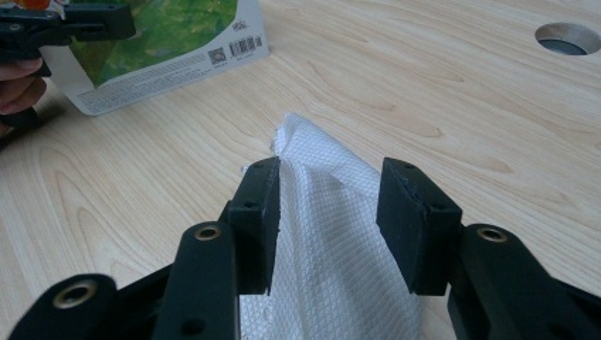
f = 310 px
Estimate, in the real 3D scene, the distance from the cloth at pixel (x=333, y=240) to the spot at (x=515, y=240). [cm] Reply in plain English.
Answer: Going straight from the cloth at pixel (x=333, y=240) to the spot at (x=515, y=240) covers 11.8 centimeters.
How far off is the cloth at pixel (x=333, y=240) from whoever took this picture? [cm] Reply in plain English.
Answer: From where the picture was taken, the cloth at pixel (x=333, y=240) is about 17.8 centimeters away.
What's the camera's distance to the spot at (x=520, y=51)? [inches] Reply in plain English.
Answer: The range from the camera to the spot at (x=520, y=51) is 10.6 inches.
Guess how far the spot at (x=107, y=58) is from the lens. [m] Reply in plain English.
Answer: From where the picture was taken, the spot at (x=107, y=58) is about 0.252 meters away.
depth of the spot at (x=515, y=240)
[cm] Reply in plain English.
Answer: Relative to the camera, the spot at (x=515, y=240) sits at a depth of 6.7 centimeters.
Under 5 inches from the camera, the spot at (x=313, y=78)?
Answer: no
